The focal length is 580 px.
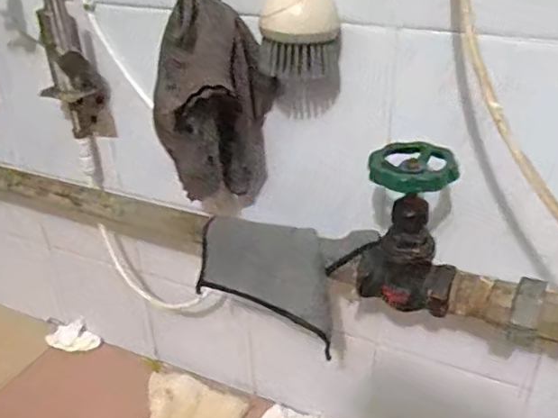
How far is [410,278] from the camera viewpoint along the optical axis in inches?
16.96

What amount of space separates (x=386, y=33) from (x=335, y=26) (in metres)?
0.04

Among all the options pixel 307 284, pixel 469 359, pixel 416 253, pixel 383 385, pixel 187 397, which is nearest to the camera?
pixel 416 253

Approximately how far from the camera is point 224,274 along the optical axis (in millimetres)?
511

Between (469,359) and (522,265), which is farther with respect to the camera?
(469,359)

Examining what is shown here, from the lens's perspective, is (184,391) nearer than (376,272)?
No

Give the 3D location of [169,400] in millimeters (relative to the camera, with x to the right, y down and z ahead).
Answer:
(-134, 236, 707)

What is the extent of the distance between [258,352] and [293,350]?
4.6 cm

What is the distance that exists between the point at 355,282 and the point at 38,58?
42.4cm

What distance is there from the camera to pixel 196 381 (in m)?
0.74

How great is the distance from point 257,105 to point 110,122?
0.20 m

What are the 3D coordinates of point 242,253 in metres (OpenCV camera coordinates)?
(-0.032, 0.040, 0.508)

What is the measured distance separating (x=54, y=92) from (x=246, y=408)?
0.42 meters

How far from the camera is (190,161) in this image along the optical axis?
1.645ft

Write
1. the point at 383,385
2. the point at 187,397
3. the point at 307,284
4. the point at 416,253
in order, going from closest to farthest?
1. the point at 416,253
2. the point at 307,284
3. the point at 383,385
4. the point at 187,397

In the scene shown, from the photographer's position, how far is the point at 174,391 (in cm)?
72.1

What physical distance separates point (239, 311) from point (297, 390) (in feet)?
0.39

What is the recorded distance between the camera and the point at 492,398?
54.7 cm

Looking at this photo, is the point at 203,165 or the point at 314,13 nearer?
the point at 314,13

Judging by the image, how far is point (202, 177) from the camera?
1.674 feet

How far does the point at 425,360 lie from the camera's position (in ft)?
1.85

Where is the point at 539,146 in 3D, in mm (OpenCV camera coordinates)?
(188, -45, 417)

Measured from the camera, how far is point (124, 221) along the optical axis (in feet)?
1.89
